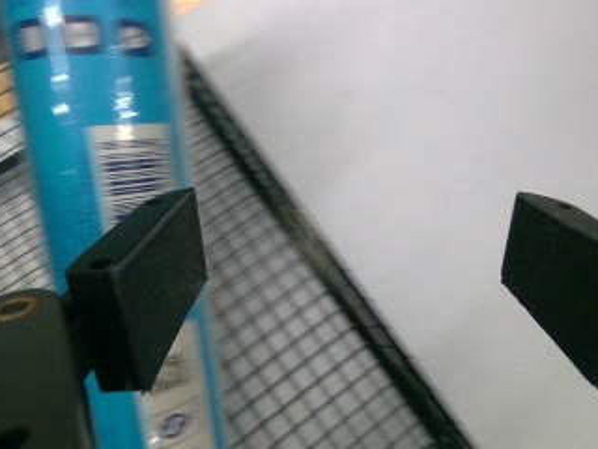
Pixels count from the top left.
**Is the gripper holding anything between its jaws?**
No, nothing is gripped.

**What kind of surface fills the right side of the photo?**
It is a plain, smooth, white or pale grey surface.

**How far do you reckon pixel (587, 148) is from the tube near (86, 141)? Use centimeters. Tell me briefly.**
About 29 cm, straight-line.

**How far off is the tube near (86, 141) from whoever took this picture? Use centimeters. Tell me briefly.**
14 cm, roughly.

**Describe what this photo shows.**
Two black gripper jaws reach in from the left and right edges, open and with nothing held between them. Behind the left jaw is a blurry blue cylindrical container with white labels, next to black wire mesh with a dark edge running diagonally. The rest of the view is a plain pale surface.

